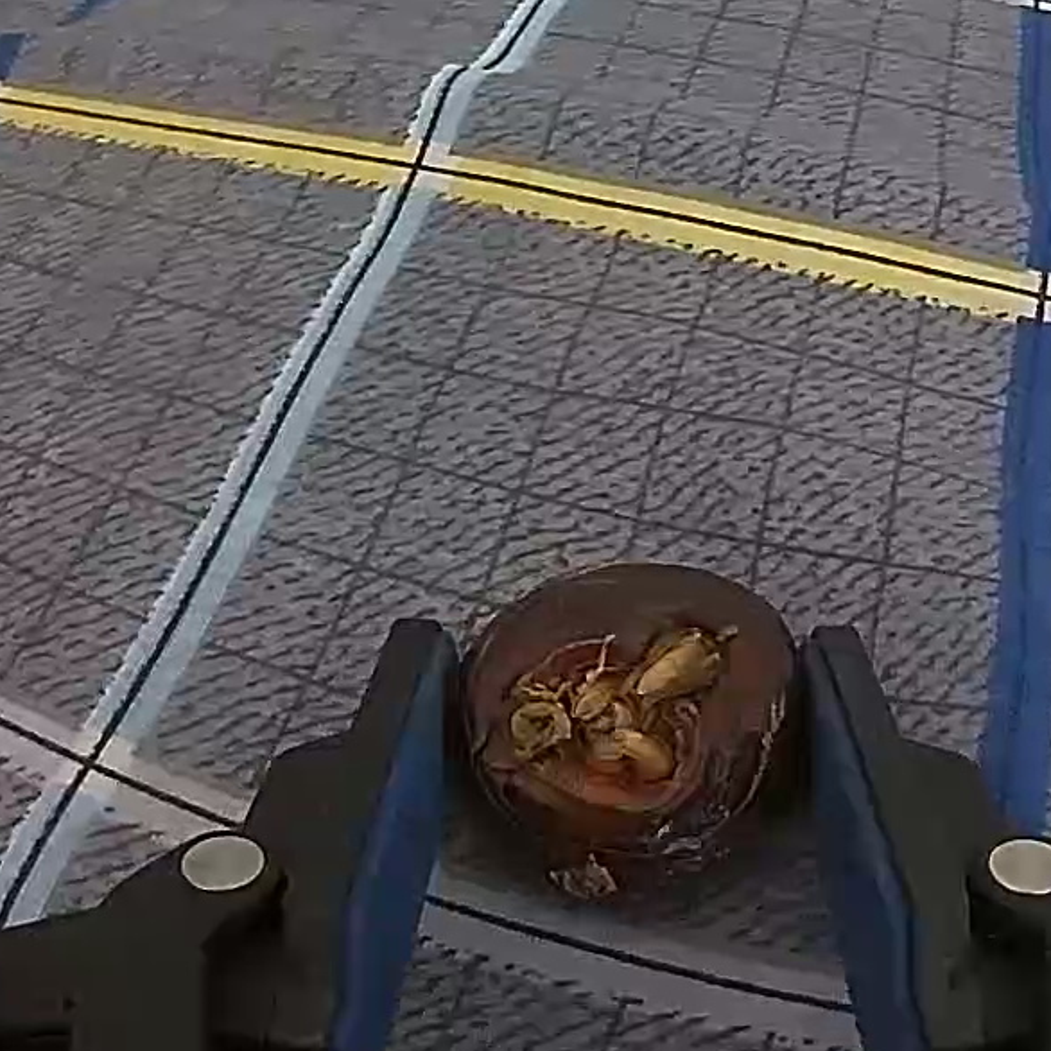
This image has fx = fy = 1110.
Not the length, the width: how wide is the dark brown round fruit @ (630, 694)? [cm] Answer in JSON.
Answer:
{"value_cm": 3}
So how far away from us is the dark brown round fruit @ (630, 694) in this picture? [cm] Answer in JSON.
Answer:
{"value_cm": 10}
